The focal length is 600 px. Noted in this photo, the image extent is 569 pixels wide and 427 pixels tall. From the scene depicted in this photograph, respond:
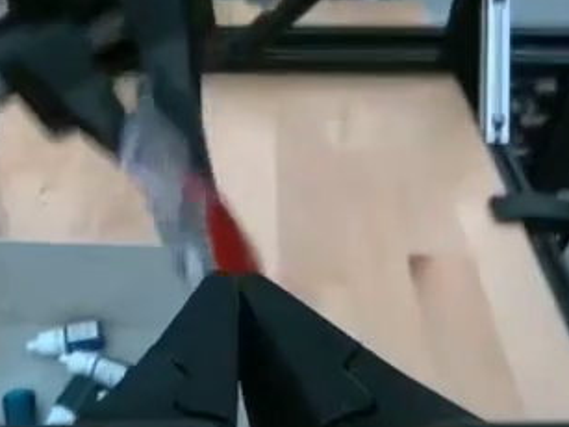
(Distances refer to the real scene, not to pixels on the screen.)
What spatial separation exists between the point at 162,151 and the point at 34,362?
25.2 cm

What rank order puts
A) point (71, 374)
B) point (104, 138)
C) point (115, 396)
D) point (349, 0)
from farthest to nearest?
point (349, 0), point (71, 374), point (104, 138), point (115, 396)

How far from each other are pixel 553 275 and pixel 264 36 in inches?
13.93

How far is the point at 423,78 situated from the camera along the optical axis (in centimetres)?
65.1

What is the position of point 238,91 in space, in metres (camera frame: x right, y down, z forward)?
(-0.049, -0.126, 0.618)

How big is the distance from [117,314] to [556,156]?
542mm

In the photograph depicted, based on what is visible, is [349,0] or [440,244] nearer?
[440,244]

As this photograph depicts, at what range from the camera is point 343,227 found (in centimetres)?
48.7

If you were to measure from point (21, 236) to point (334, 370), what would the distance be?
43.8 cm

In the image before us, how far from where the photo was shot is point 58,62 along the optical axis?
0.617 feet

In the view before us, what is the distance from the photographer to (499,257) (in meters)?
0.476

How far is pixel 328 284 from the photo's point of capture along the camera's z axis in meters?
0.446

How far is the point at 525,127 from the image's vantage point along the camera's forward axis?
27.89 inches

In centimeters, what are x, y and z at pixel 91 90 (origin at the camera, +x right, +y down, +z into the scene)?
(-6.3, -4.1, 18.9)

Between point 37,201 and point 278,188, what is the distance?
0.206m

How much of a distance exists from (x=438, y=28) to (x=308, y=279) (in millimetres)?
382

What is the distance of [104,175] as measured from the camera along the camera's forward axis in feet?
1.687

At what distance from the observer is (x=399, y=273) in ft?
1.505

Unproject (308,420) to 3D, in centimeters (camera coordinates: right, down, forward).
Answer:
(0.2, 2.3, 6.9)

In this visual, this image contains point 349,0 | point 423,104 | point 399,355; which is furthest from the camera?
point 349,0

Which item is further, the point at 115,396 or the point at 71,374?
the point at 71,374

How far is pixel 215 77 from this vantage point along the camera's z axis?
0.637m

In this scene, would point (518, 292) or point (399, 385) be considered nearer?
point (399, 385)
